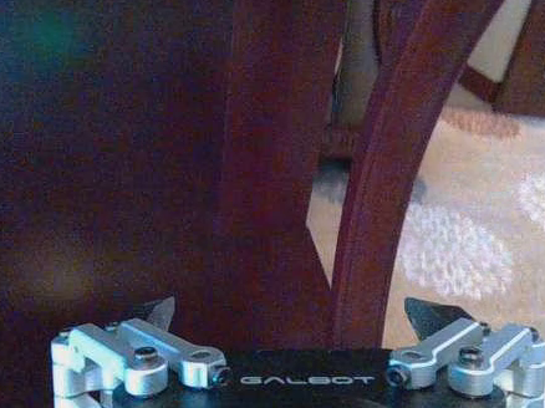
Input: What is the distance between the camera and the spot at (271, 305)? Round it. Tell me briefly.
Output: The range from the camera to the spot at (271, 305) is 33 inches.
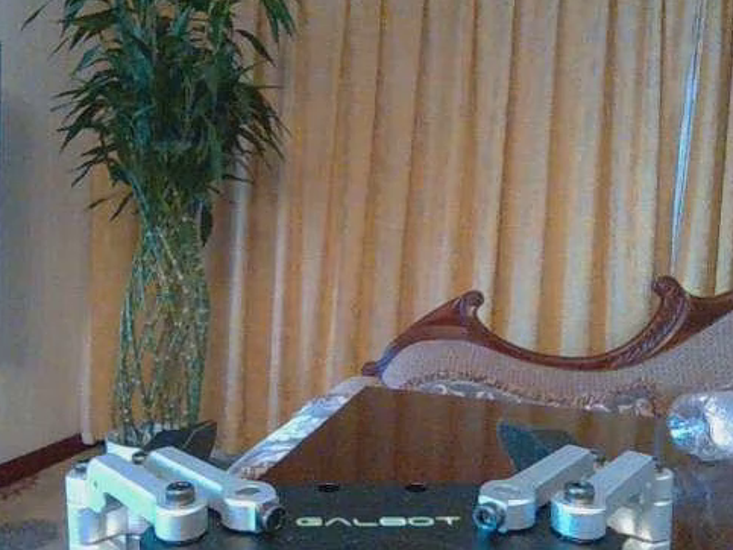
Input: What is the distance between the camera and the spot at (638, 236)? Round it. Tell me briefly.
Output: The range from the camera to the spot at (638, 236) is 91 inches.
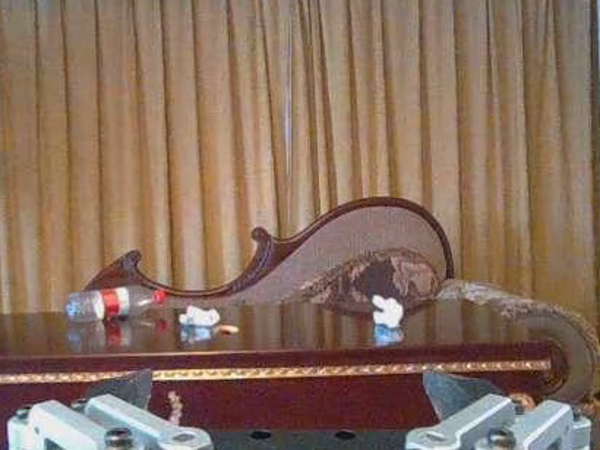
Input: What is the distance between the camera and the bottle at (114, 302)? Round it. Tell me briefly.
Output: The range from the camera to the bottle at (114, 302) is 46 inches.
